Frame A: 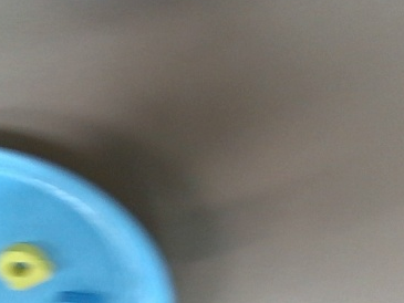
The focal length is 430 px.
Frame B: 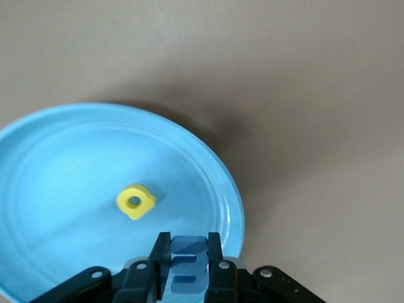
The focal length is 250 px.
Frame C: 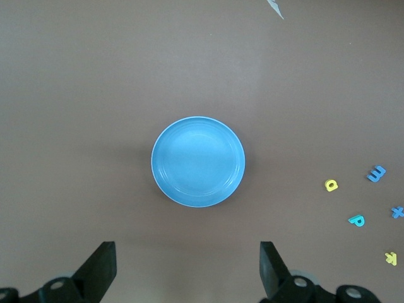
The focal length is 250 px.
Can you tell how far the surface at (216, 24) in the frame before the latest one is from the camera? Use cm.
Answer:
About 16.2 cm.
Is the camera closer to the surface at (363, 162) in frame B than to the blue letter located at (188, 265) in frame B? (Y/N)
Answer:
N.
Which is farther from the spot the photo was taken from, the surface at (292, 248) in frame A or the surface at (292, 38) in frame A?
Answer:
The surface at (292, 248) in frame A.
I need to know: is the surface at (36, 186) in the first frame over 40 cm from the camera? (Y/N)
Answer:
N.
